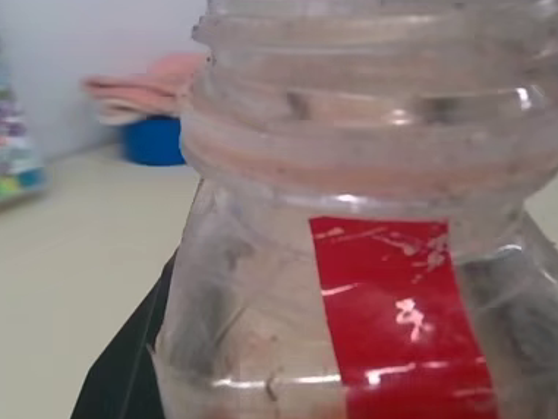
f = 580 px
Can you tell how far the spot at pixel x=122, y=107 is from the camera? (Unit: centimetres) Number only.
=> 54.7
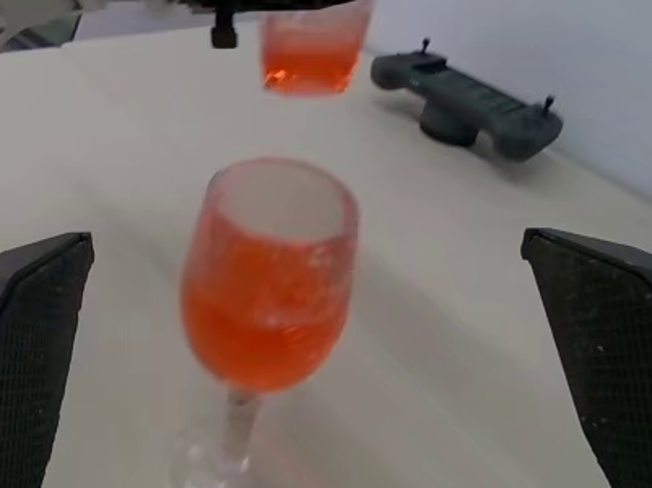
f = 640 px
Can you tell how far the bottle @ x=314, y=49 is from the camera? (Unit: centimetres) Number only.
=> 33.3
